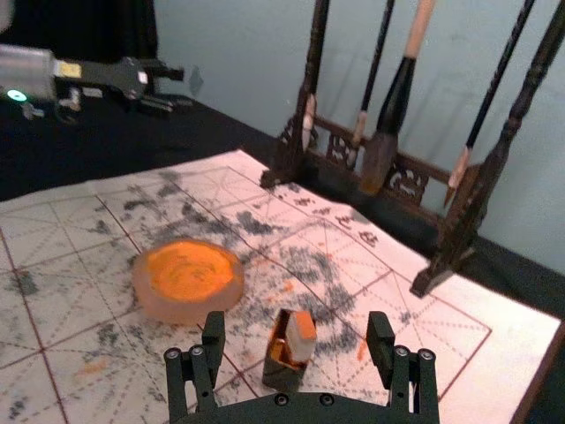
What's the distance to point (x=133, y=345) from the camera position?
9.9 inches
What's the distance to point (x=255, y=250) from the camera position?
14.3 inches
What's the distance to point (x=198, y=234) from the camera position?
14.9 inches
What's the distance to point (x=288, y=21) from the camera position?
23.5 inches
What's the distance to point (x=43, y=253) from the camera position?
12.7 inches
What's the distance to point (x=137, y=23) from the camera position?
35.3 inches
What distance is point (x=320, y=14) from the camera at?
15.4 inches
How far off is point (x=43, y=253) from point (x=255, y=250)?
7.9 inches
